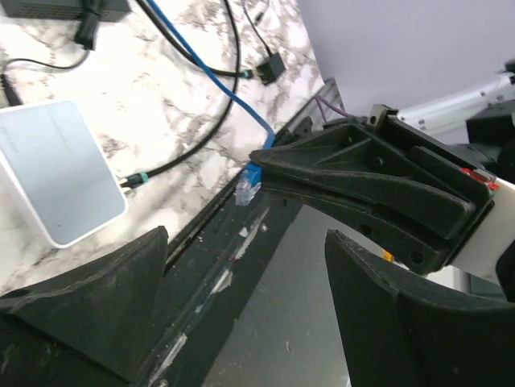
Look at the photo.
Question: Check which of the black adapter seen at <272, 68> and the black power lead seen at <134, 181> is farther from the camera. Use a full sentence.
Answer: Comparing the black adapter seen at <272, 68> with the black power lead seen at <134, 181>, the object at greater depth is the black adapter.

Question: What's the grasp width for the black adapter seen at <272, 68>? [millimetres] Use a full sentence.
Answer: The physical width of the black adapter seen at <272, 68> comes out to 33 mm.

